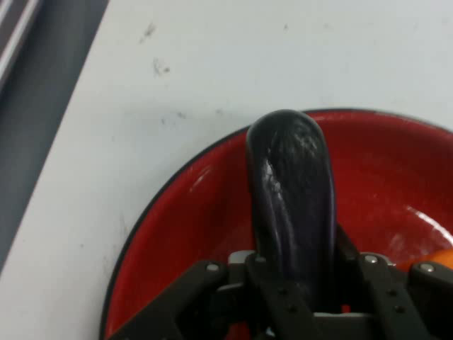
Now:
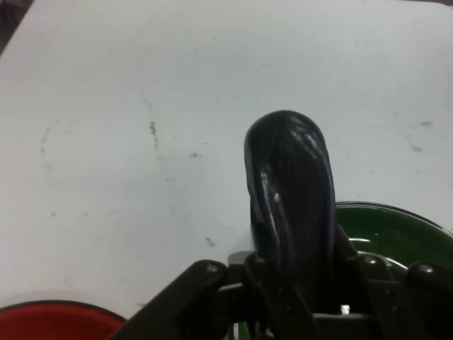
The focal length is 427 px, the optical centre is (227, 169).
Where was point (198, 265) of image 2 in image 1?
on the gripper
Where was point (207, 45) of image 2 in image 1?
out of view
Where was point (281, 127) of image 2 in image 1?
moved
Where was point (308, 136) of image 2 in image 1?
moved
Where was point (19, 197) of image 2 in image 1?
[237, 13]
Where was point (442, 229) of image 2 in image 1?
out of view
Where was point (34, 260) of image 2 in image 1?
[275, 79]
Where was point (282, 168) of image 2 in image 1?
moved
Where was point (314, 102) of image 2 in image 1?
out of view
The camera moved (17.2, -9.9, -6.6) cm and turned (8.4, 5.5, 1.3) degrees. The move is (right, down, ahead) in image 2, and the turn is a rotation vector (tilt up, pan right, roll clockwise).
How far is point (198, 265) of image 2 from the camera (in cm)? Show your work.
In image 1: it moves with the camera, so can't triangulate
Estimated depth ≈ 13.5 cm
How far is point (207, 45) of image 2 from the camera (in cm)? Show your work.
In image 1: out of view, so can't triangulate
Estimated depth ≈ 54.4 cm
